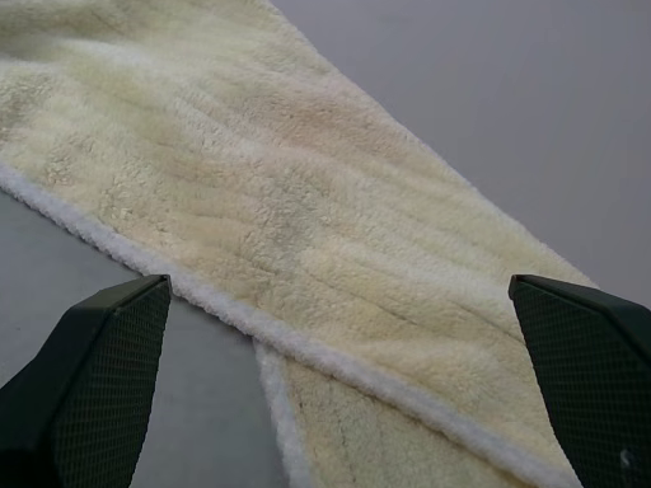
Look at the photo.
Could you estimate how far pixel column 539, row 360 is from the camera? Answer in centimeters. Reply in plain English. -> The range from the camera to pixel column 539, row 360 is 9.6 centimetres.
Which is closer to where the photo was taken from, the towel seen at column 268, row 189 or pixel column 239, row 404? Reply in plain English. -> Of the towel seen at column 268, row 189 and pixel column 239, row 404, nearest the camera position is pixel column 239, row 404.
Tell me whether pixel column 226, row 347 is closer to the camera than pixel column 134, row 421. True or false? -> False.
